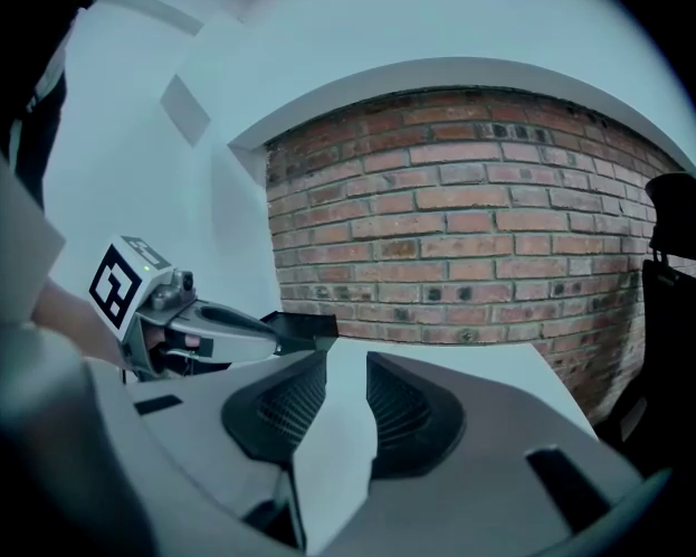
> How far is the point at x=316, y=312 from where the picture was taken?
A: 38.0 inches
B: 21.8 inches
B
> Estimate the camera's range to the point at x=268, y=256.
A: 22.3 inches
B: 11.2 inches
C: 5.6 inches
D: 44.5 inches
A
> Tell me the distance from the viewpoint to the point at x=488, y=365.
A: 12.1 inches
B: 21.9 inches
A
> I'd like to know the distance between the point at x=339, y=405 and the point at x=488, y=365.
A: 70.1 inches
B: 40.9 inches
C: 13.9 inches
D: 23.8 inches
C
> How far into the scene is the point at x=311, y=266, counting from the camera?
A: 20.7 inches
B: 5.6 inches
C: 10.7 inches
A
